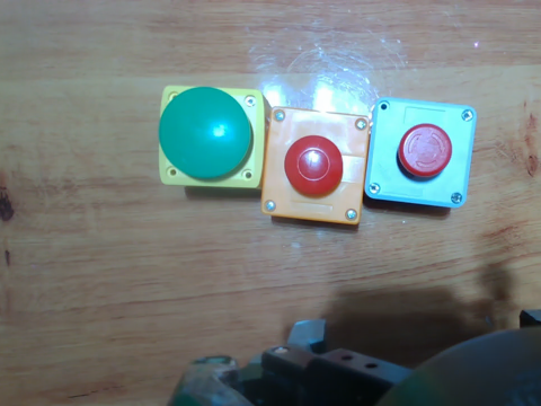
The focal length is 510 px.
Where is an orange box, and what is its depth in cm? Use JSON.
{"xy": [317, 148], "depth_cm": 34.2}
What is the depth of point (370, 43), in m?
0.43
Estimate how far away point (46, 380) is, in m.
0.43
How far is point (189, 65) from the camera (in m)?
0.43
